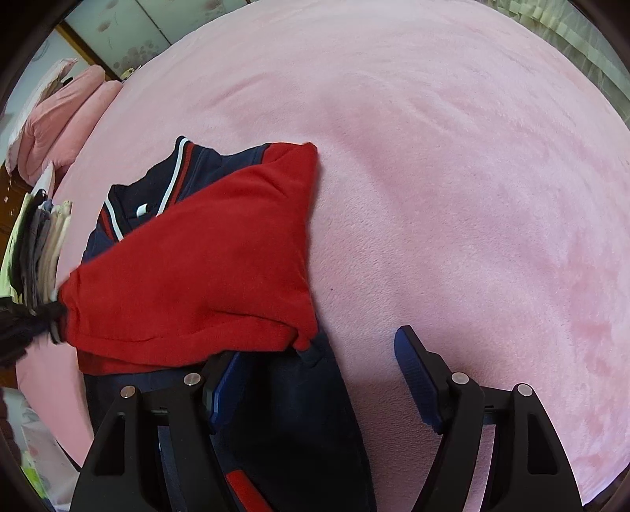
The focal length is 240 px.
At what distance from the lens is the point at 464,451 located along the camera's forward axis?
4.1 cm

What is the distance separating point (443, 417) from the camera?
6.1 centimetres

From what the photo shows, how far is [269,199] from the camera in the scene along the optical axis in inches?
5.55

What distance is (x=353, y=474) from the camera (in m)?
0.095

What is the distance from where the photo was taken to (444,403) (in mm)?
66

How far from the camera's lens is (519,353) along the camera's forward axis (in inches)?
4.17

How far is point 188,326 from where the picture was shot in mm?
119

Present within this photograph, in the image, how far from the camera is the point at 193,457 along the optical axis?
4.2 cm

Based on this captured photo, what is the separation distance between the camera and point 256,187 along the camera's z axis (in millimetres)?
141
